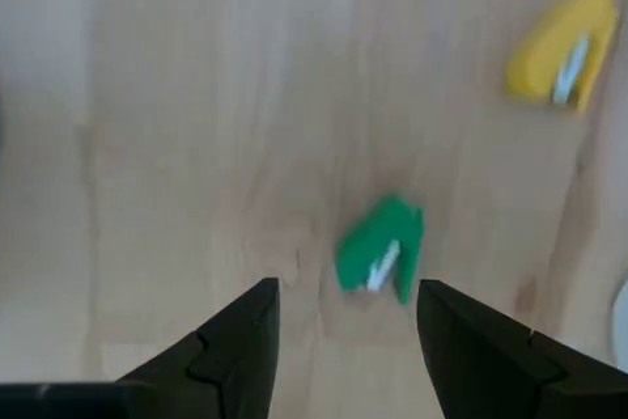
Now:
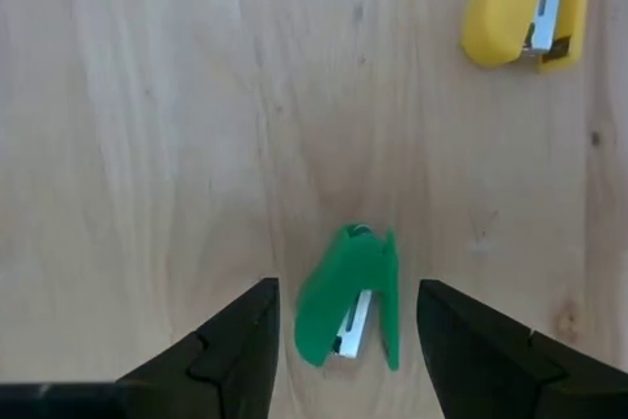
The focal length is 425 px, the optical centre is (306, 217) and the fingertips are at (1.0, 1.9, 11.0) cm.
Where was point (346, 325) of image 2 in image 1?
[376, 265]
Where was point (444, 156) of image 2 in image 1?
[471, 159]
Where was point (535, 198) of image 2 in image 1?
[527, 202]
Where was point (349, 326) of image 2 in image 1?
[378, 266]
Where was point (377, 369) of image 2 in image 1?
[386, 305]
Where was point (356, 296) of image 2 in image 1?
[387, 245]
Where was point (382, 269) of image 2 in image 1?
[410, 232]
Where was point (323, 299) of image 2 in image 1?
[362, 244]
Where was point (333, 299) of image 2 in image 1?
[370, 245]
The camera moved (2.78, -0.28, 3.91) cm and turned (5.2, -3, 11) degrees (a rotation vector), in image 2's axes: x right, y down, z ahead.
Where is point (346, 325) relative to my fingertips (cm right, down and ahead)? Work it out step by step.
Match in image 1: (376, 265)
Lens distortion: small
Without the rotation = (376, 265) rotated by (-5.2, 3, -11) degrees = (412, 288)
Parallax in x = 412 - 346 = 66 px
Pixels from centre = 412 - 306 = 106 px
Depth = (focal length * move right - pixels from centre * move ahead) / parallax = (425 * 2.78 - 106 * 3.91) / 66 = (1181.5 - 414.46) / 66 = 767.04 / 66 = 11.6 cm
Right of the camera = (x - centre x) * depth / focal length = (346 - 306) * 11.6 / 425 = 1.1 cm
Down from the camera = (y - centre y) * depth / focal length = (325 - 217) * 11.6 / 425 = 2.9 cm
From the fingertips = (right, down, depth) - fingertips = (1.1, 2.9, 11.6) - (1.0, 1.9, 11.0) = (0.1, 1.0, 0.6) cm
Would the fingertips close on that exact spot? maybe
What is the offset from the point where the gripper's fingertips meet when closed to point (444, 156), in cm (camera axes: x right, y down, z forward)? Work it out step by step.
Match in image 1: (471, 159)
Lens distortion: small
Without the rotation = (471, 159) rotated by (-5.2, 3, -11) degrees = (484, 164)
Parallax in x = 484 - 444 = 40 px
Pixels from centre = 484 - 306 = 178 px
Depth = (focal length * move right - pixels from centre * move ahead) / parallax = (425 * 2.78 - 178 * 3.91) / 40 = (1181.5 - 695.98) / 40 = 485.52 / 40 = 12.1 cm
Right of the camera = (x - centre x) * depth / focal length = (444 - 306) * 12.1 / 425 = 3.9 cm
Down from the camera = (y - centre y) * depth / focal length = (156 - 217) * 12.1 / 425 = -1.7 cm
From the fingertips = (right, down, depth) - fingertips = (3.9, -1.7, 12.1) - (1.0, 1.9, 11.0) = (2.9, -3.6, 1.1) cm
Would the fingertips close on that exact spot? no
